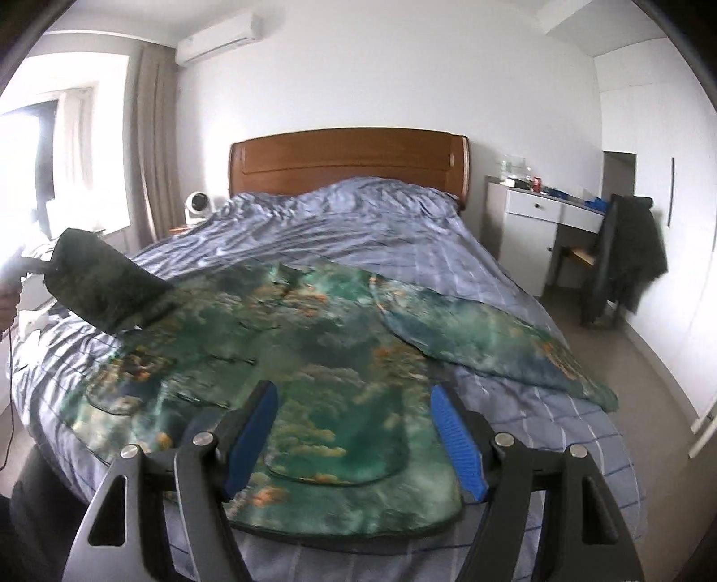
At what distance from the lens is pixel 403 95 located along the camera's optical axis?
1.52 meters

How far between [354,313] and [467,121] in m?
1.95

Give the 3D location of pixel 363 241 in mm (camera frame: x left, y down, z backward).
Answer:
(-36, -246, -972)

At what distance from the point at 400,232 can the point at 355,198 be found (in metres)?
0.51

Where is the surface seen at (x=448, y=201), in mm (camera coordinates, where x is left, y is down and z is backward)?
(-523, -604, -1378)

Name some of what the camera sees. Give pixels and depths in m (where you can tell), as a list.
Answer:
- white desk (537, 215): 1.393 m
- large green garment (278, 358): 0.345 m
- wooden headboard (345, 156): 1.711 m
- dark coat (632, 255)
- white fan (196, 207): 1.951 m

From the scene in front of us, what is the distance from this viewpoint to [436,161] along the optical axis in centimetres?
165.6

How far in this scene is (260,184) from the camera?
1848mm

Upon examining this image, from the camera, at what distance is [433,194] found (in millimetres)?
1500

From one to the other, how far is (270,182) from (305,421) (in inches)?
78.36

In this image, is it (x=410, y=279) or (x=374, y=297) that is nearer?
(x=374, y=297)

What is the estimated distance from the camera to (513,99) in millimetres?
1367

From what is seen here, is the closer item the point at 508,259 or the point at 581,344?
the point at 581,344

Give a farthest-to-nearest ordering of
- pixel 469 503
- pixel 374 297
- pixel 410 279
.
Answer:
pixel 410 279 > pixel 374 297 > pixel 469 503

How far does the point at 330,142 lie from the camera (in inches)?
66.40

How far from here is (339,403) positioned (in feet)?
0.86

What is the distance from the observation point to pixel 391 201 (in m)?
1.47

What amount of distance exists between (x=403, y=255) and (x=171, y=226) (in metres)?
2.27
